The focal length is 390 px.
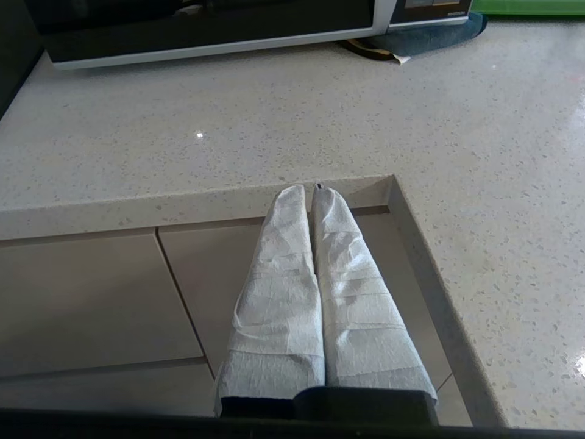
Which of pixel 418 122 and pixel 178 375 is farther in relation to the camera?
pixel 178 375

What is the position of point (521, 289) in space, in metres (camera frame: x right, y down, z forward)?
(0.152, 0.047, 0.269)

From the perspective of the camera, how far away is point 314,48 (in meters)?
0.469

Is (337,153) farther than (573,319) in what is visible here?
Yes

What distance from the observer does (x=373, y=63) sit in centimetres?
44.3

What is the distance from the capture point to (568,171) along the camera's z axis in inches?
13.31

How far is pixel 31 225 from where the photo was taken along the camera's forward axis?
1.054ft

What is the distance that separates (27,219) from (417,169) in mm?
333

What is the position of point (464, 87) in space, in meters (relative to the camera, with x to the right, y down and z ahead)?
(0.175, -0.135, 0.411)

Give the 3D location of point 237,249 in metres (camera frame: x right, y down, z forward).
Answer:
(-0.054, 0.030, 0.386)

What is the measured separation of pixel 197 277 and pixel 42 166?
0.182 metres

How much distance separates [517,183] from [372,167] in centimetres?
11.6

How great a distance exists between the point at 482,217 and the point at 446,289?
0.076 meters

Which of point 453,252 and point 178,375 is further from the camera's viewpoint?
point 178,375

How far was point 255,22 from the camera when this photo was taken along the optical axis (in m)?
0.437

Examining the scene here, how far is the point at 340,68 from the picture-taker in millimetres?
439

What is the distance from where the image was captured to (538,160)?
13.65 inches

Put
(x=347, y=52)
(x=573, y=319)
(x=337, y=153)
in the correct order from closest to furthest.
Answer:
(x=573, y=319) < (x=337, y=153) < (x=347, y=52)

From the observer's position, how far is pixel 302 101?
1.314 feet

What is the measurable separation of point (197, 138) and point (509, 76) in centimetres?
32.9

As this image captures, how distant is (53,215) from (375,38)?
0.400m

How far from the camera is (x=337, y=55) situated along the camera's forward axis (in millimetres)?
457

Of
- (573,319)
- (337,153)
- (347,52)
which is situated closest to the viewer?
(573,319)
